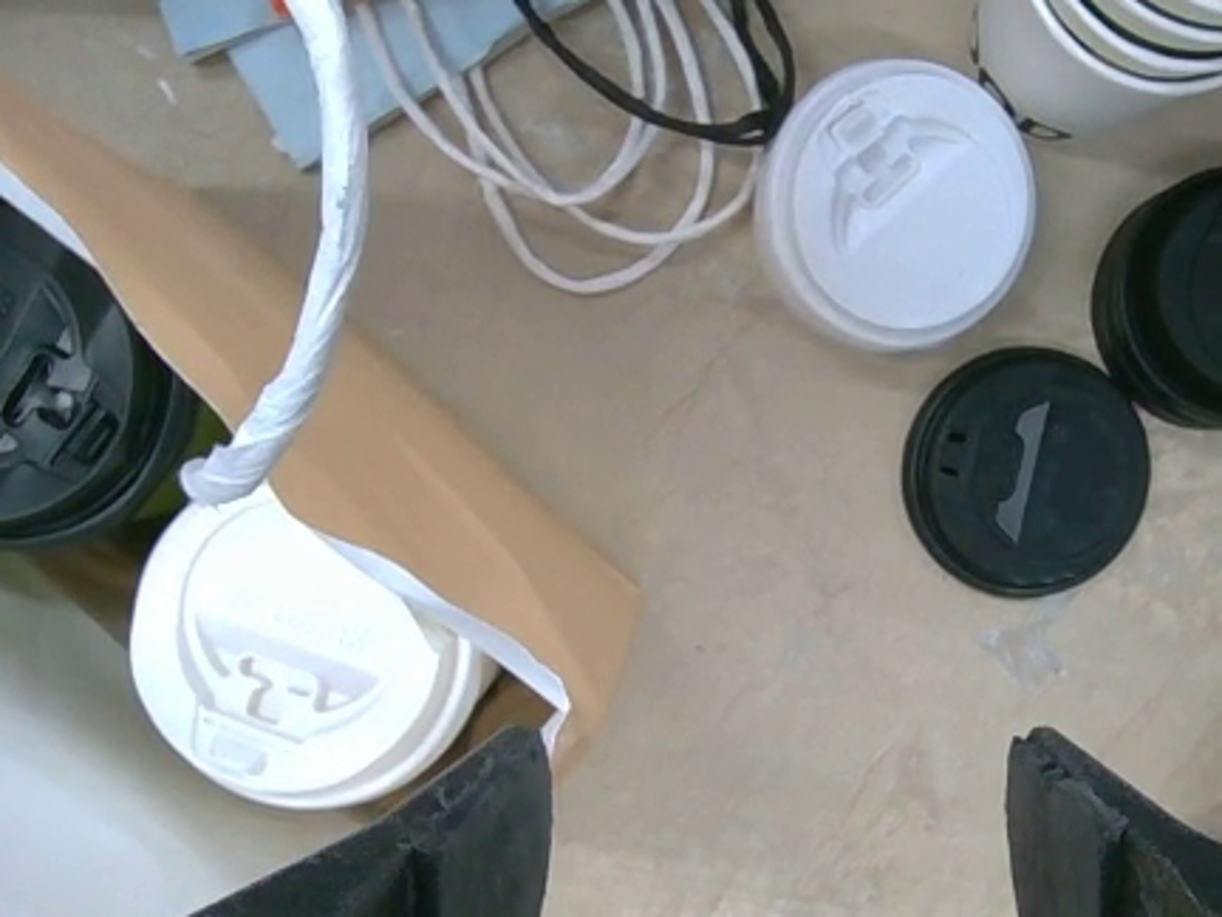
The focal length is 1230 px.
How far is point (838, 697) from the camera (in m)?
0.455
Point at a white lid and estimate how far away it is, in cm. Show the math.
Position in the image: (898, 188)
Opposite edges: (898, 60), (898, 349)
Size in pixels = 349 - 60 = 289 px
Real size ~ 8.7 cm
Distance = focal length * real size / size in pixels = 1230 * 8.7 / 289 = 37.0 cm
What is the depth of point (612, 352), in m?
0.432
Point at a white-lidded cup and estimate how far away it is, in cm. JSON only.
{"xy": [1065, 94], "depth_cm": 36.5}
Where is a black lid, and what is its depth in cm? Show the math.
Position in the image: (1022, 457)
Opposite edges: (939, 387), (1111, 559)
Size in pixels = sqrt((1111 - 939)**2 + (559 - 387)**2) = 243 px
Real size ~ 8.7 cm
Distance = focal length * real size / size in pixels = 1230 * 8.7 / 243 = 44.0 cm
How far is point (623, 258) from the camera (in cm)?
42.7
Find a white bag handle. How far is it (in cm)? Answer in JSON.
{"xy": [224, 476], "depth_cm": 12.3}
